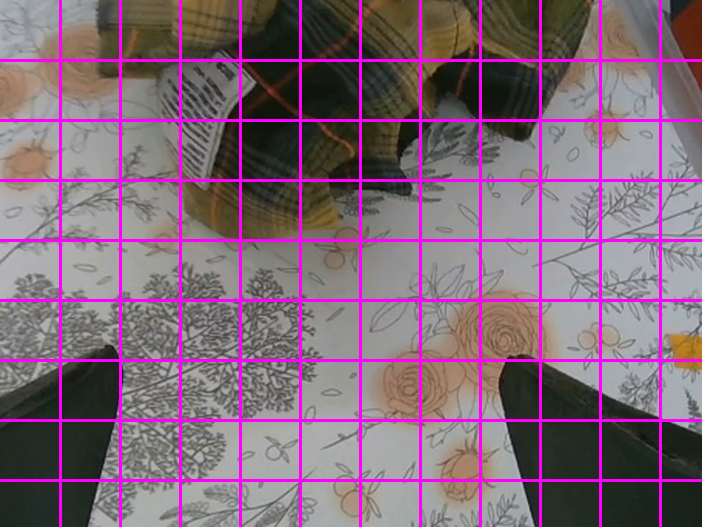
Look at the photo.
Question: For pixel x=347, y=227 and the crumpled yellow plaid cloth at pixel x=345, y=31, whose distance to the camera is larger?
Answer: pixel x=347, y=227

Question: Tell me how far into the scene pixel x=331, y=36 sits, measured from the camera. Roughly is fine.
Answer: 21 cm

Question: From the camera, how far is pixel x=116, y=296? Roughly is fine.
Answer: 24 cm

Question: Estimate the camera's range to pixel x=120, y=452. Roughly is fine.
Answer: 22 cm

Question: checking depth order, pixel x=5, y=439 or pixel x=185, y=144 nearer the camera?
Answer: pixel x=5, y=439

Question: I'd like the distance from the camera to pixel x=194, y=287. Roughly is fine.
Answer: 25 cm

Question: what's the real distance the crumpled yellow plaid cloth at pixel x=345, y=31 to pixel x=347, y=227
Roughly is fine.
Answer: 8 cm

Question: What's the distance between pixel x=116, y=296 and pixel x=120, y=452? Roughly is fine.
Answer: 6 cm

